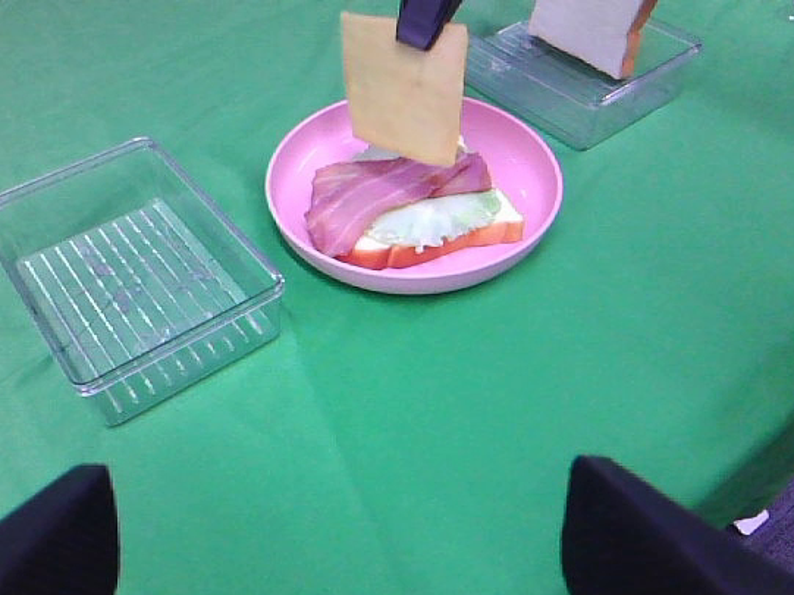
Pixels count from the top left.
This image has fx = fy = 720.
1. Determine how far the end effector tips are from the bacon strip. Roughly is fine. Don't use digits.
forty centimetres
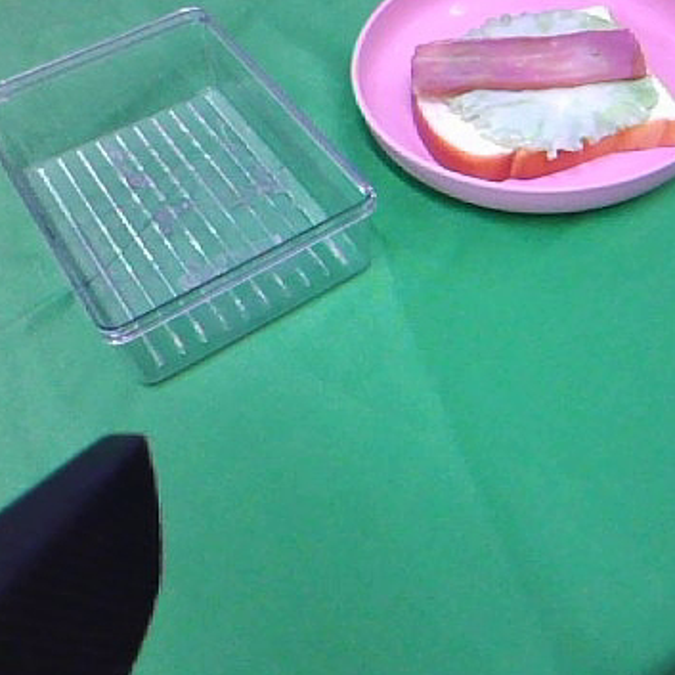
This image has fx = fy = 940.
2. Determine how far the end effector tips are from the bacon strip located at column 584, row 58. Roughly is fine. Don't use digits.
forty-two centimetres
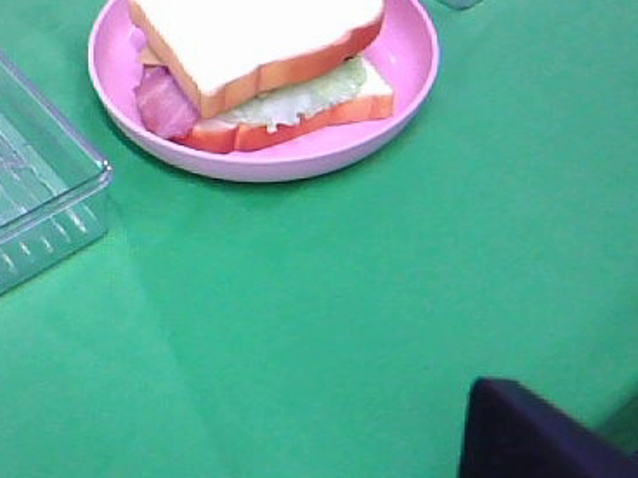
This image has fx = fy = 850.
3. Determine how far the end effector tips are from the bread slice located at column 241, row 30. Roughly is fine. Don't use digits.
thirty-nine centimetres
